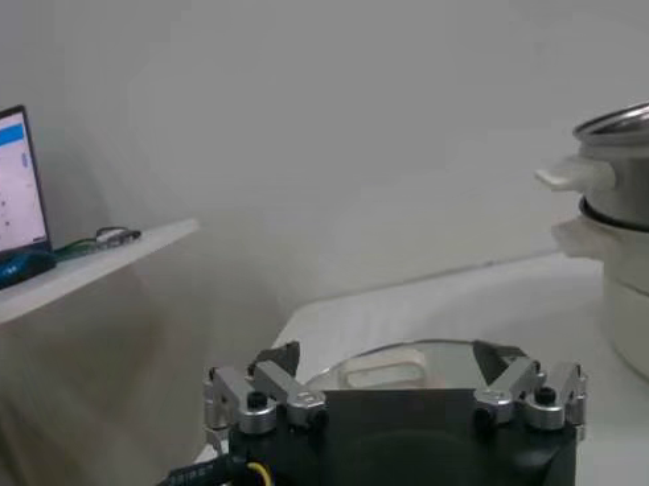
How far are the spot at pixel (637, 198) and the spot at pixel (550, 95) from each other? (Unit: mm) Format: JSON
Answer: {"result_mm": 403}
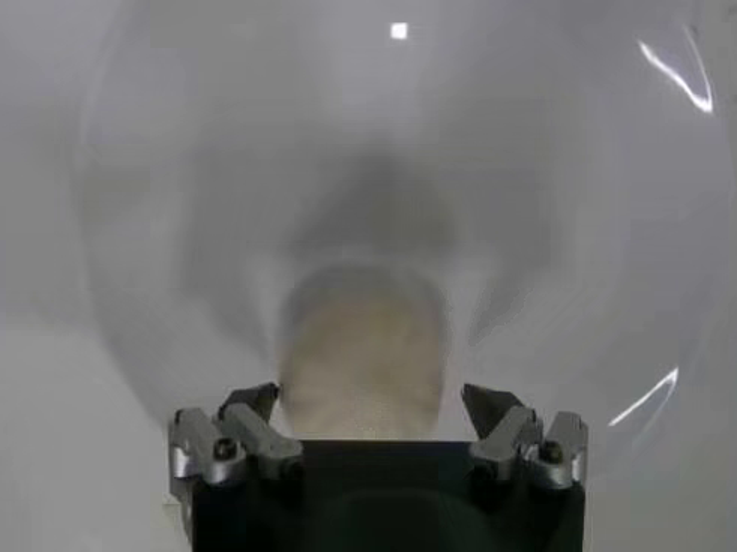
How far are the spot at pixel (323, 126) and the spot at pixel (18, 530) from each other? (Unit: mm) Format: JSON
Answer: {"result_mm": 256}
